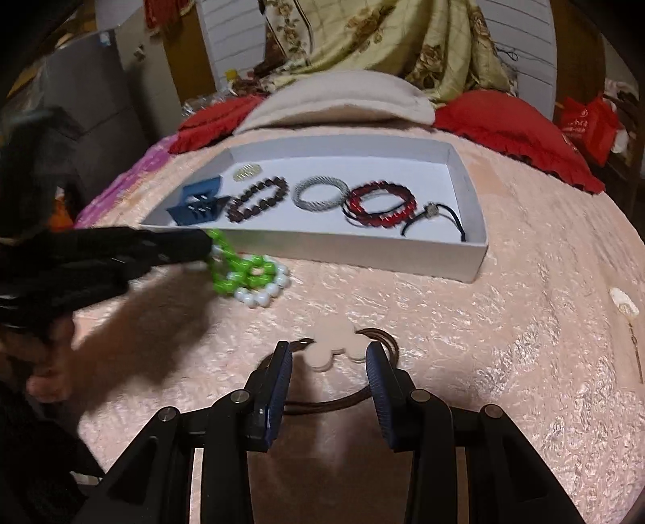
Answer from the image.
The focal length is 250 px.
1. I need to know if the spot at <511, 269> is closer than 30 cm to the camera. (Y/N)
Y.
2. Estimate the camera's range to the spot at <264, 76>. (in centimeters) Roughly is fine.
80 cm.
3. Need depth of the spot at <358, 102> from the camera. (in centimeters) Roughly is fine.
35 cm.
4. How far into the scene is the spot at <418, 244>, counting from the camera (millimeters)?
141 mm.
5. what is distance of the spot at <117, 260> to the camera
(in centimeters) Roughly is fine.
9 cm.
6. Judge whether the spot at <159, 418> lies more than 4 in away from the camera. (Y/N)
N.
